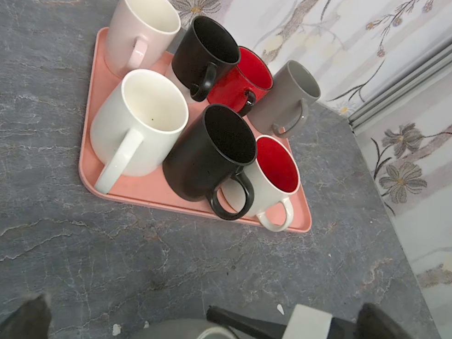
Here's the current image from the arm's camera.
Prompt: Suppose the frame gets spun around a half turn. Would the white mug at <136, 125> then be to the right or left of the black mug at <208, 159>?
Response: Right.

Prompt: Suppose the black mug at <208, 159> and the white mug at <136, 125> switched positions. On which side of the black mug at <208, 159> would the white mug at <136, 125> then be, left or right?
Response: Right.

